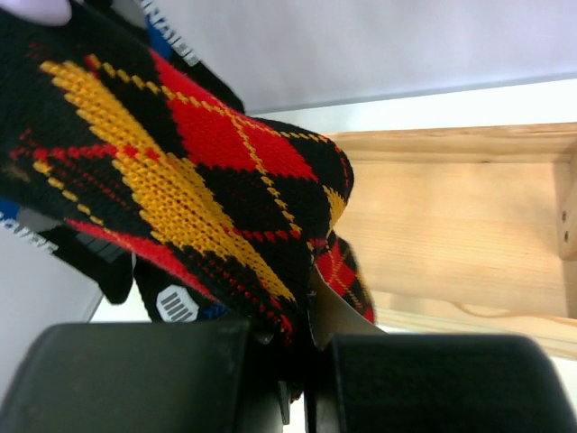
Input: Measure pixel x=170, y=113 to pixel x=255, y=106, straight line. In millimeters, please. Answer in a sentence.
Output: Between pixel x=170, y=113 and pixel x=255, y=106, the distance is 624mm.
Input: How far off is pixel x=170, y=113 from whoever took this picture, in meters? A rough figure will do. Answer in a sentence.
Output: The estimated depth of pixel x=170, y=113 from the camera is 0.08m.
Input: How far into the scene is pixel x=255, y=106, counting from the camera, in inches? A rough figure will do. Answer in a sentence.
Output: Pixel x=255, y=106 appears at a camera distance of 27in.
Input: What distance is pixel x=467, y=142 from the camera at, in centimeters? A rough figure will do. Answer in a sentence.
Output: The distance between the lens and pixel x=467, y=142 is 41cm.
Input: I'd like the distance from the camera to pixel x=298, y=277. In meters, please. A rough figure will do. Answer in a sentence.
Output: The camera is separated from pixel x=298, y=277 by 0.09m.
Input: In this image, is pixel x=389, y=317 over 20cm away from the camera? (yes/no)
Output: yes
